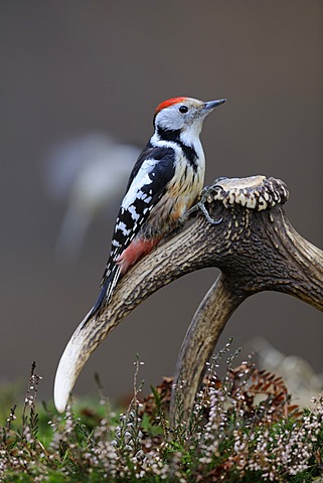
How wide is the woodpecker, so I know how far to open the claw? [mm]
54 mm

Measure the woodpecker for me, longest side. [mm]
195 mm

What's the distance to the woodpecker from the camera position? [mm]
838 mm

